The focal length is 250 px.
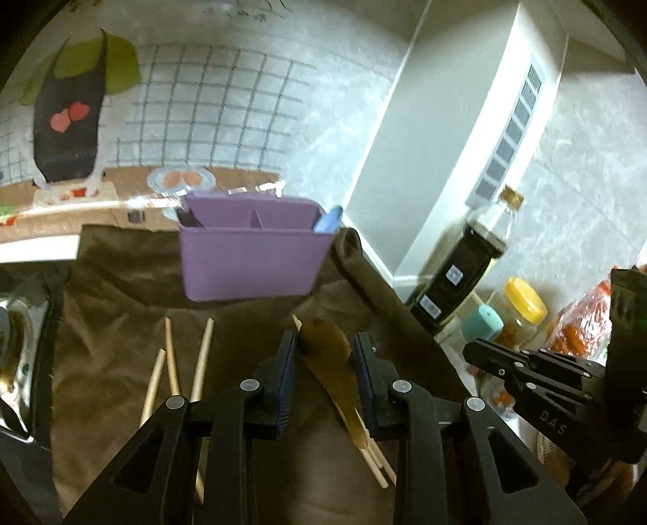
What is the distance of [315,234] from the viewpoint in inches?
11.11

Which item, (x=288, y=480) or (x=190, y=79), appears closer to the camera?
(x=288, y=480)

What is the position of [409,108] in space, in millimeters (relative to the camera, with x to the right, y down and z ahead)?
(137, -264, 318)

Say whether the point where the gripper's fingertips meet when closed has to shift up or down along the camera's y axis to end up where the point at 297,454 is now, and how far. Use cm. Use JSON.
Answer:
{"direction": "down", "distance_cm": 13.7}

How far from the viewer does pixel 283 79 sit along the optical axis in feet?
0.92

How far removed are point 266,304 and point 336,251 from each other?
0.14 meters

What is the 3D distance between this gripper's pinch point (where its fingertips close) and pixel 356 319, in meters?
0.23

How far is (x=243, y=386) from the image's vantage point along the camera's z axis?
8.0 cm

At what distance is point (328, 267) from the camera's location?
1.325 feet

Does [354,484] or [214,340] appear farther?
[214,340]

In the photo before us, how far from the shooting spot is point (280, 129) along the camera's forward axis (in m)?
0.34

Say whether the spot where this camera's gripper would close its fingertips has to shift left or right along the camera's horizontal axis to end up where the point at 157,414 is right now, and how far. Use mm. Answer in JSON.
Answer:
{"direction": "left", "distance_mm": 56}

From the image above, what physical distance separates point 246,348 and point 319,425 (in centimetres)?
11.6

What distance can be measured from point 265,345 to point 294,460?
135 millimetres

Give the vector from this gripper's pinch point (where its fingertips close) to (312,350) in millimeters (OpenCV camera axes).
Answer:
(-6, 5, -7)

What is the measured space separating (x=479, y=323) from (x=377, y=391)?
26.1cm

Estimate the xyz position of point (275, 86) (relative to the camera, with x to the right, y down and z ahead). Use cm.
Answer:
(-7.2, -27.4, 28.5)

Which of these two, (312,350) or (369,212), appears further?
(369,212)

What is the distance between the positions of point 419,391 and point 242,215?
292mm

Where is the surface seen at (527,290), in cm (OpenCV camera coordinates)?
(30.6, 2.7, 28.1)

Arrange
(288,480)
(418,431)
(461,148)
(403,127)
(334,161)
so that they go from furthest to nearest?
(334,161) > (403,127) > (461,148) > (288,480) > (418,431)

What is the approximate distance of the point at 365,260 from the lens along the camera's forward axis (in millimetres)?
390

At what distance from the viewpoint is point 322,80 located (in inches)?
11.81

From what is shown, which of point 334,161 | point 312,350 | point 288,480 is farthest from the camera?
point 334,161

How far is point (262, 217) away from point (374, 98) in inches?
11.23

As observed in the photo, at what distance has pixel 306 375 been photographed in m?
0.26

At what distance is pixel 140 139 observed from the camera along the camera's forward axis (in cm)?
25.2
